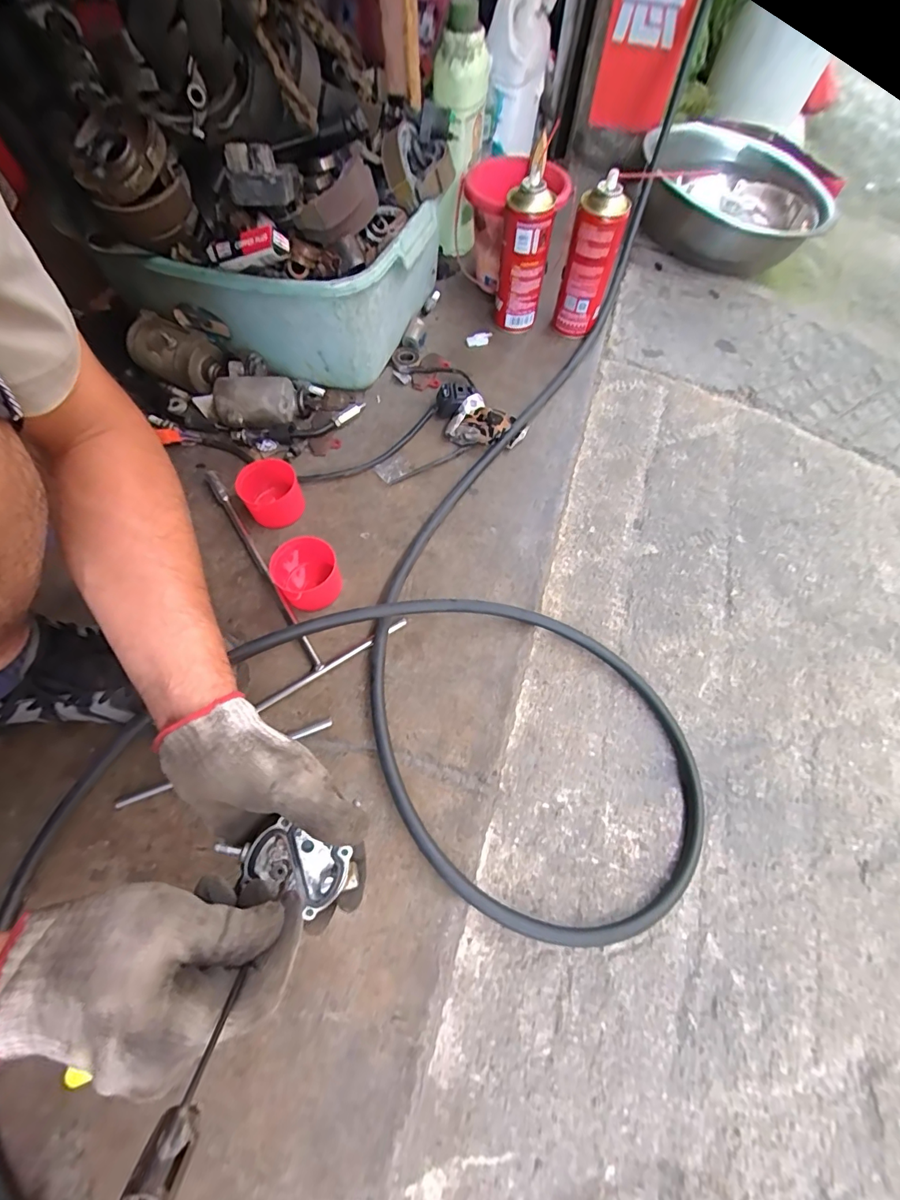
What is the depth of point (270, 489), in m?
0.511
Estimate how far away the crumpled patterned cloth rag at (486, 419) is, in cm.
58.8
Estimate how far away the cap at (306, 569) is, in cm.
48.2
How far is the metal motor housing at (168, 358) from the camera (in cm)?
59.9
